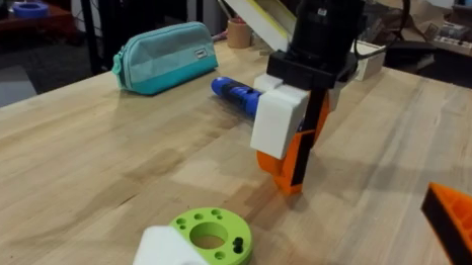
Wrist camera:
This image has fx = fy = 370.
Input: How about the teal pouch, does it exceed 0.062 m across? Answer in JSON.
Output: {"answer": true}
Input: From where this photo was taken, how far away is the teal pouch in metres? Answer in JSON.
Output: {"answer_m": 0.640}
